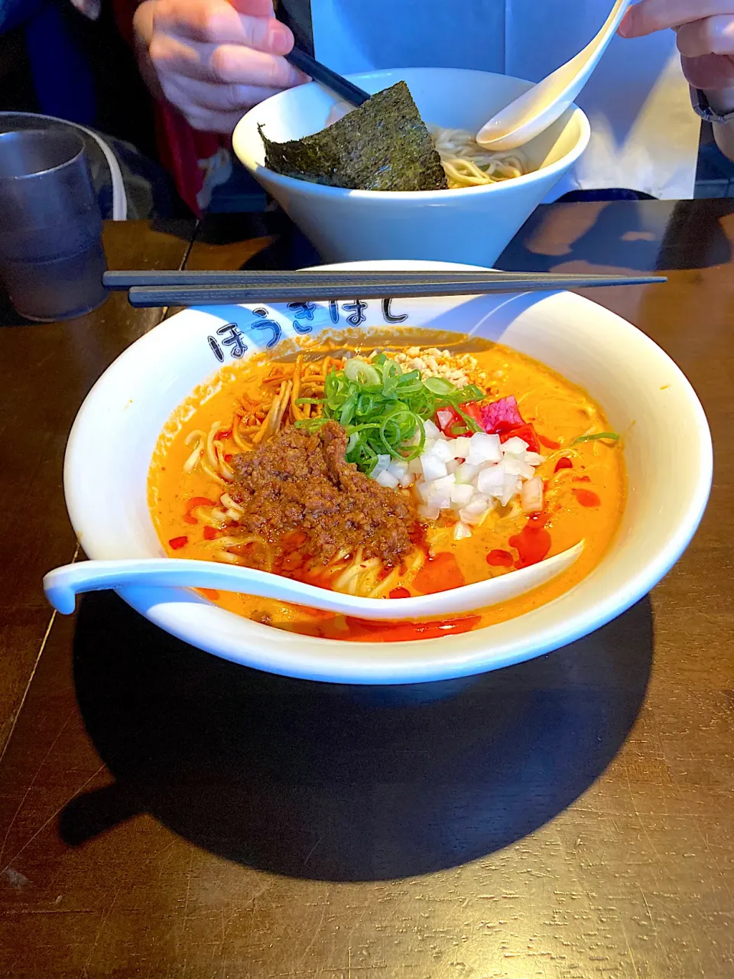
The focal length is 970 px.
From where this photo was taken, how far away is the black chopsticks at pixel (339, 286)? (Unit: m)
Answer:
0.398 meters
Could you estimate how much farther the point at (369, 177) is from the camera than the point at (589, 788)? (Unit: m)
Answer:
0.158 meters
Tell me the distance from the viewpoint to the point at (534, 258). (Unit: m)
Answer:
0.528 meters
How far does the point at (89, 294) lie from the point of view of this shot? (Unit: m)
Answer:
0.514 meters
